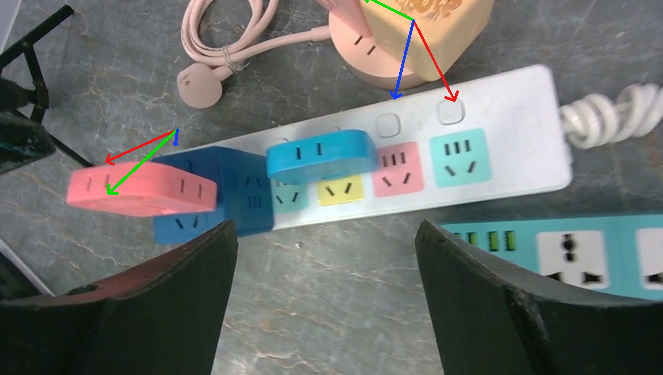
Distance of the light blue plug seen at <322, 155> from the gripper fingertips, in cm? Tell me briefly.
That's about 5.2 cm.

